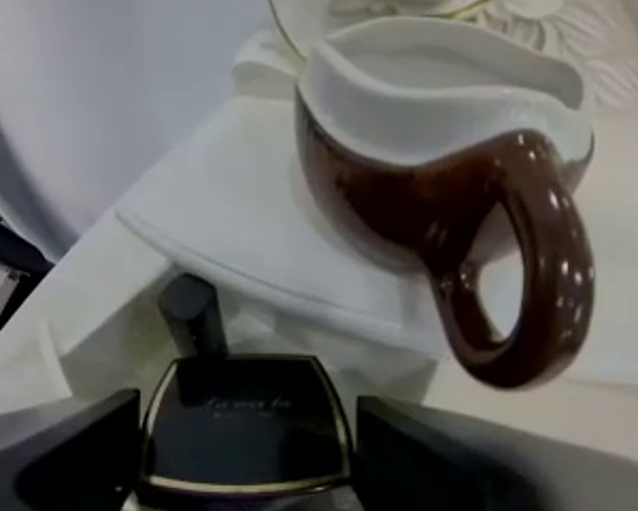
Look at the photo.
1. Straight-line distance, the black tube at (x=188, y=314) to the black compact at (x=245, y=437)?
5.0 centimetres.
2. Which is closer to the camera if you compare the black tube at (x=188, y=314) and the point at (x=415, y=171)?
The point at (x=415, y=171).
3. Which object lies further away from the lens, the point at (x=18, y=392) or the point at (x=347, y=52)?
The point at (x=18, y=392).
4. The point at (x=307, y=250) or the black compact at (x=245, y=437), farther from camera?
The point at (x=307, y=250).
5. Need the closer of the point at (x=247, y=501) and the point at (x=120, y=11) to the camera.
The point at (x=247, y=501).
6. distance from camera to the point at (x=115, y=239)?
24.4 centimetres.
